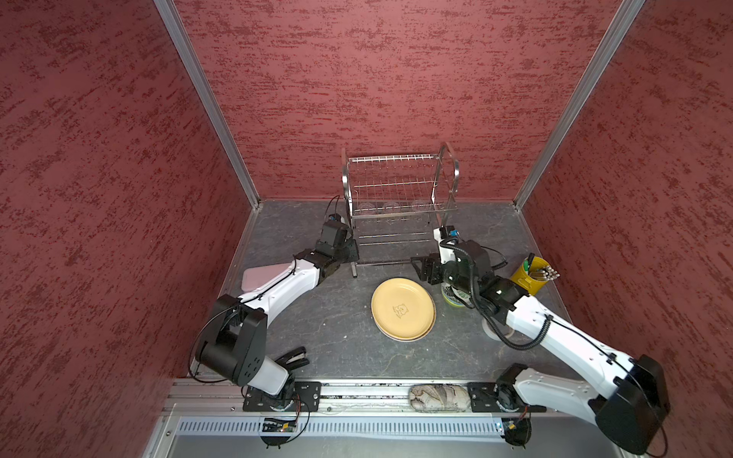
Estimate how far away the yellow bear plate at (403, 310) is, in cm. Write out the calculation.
Endpoints: (370, 310), (436, 310)
Actual span ≈ 21.2 cm
Apparent span = 436 - 370 = 66 px
Focal length ≈ 280 px
Distance from the camera = focal length · actual span / apparent span = 280 · 21.2 / 66 = 89.9 cm
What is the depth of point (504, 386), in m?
0.667
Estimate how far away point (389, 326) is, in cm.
84.7
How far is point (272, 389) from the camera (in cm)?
61.5
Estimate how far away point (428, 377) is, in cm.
79.6
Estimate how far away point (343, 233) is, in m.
0.704
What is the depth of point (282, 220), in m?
1.166
